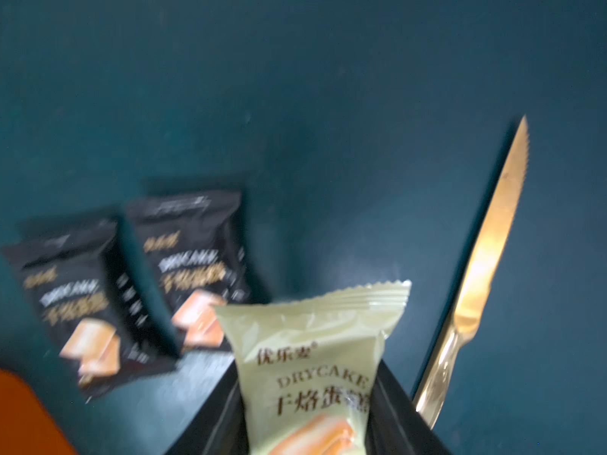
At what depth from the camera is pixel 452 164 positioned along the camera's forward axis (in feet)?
0.47

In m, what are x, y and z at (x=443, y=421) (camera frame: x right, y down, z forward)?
(0.097, 0.126, 0.182)

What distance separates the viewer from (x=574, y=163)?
5.87 inches

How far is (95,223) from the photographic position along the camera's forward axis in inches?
4.86

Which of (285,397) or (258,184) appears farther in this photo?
(258,184)

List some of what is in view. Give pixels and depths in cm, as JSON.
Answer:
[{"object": "held pale-yellow packet", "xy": [317, 334], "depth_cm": 6.8}]

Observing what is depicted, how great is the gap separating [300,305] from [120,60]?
137 mm

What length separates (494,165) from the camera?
14.5cm

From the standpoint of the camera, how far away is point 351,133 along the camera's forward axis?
0.439 ft

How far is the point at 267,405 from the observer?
0.07 metres

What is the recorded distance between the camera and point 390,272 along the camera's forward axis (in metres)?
0.15

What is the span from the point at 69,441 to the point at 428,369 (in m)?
0.23

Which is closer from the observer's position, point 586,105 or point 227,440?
point 227,440

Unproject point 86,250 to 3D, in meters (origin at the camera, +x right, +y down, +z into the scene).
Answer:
(-0.105, 0.010, 0.121)

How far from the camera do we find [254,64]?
124mm

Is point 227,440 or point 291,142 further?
point 291,142

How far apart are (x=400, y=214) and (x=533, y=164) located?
0.08 metres

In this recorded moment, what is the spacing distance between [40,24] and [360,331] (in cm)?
18.2
